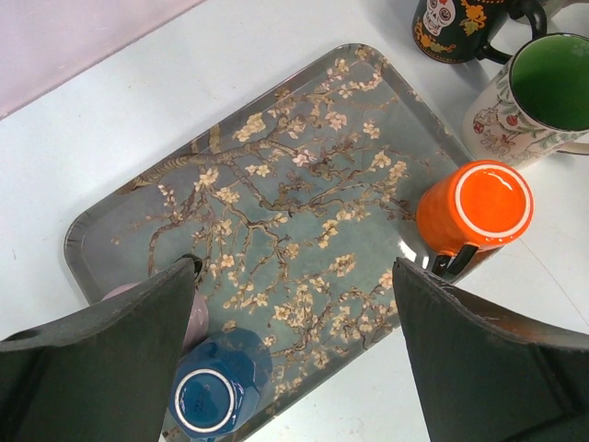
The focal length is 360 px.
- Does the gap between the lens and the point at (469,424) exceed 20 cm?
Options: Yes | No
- No
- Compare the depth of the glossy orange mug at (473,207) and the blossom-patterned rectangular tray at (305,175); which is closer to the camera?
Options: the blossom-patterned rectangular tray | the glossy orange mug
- the glossy orange mug
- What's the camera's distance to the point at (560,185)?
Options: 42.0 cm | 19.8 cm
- 42.0 cm
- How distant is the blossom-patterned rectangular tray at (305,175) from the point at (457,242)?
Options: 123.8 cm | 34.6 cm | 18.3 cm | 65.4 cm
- 18.3 cm
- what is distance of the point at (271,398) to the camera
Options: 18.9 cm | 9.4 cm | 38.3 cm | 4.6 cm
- 38.3 cm
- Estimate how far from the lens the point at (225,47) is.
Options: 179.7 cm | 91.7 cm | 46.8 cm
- 46.8 cm
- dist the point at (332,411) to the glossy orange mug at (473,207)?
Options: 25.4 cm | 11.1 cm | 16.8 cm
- 25.4 cm
